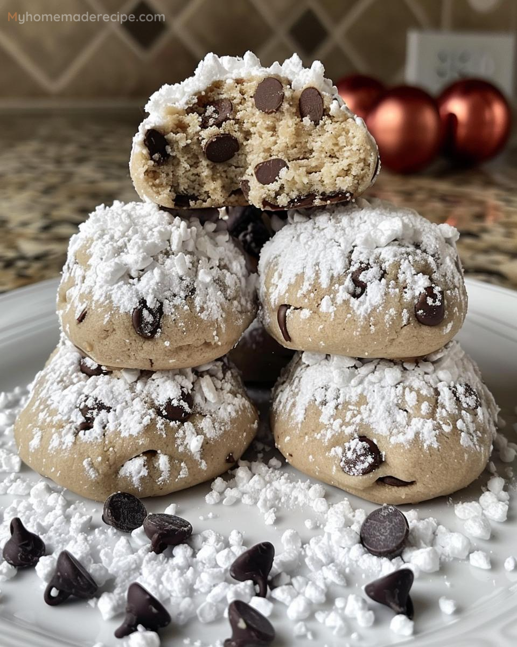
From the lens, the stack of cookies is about 20.3 cm away.
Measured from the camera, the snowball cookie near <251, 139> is 21.3 cm away.
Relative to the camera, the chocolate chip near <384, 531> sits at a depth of 19.3 cm.
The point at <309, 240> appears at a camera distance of 20.8 cm.
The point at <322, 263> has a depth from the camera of 20.4 cm.
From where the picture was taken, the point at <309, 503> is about 20.7 cm away.
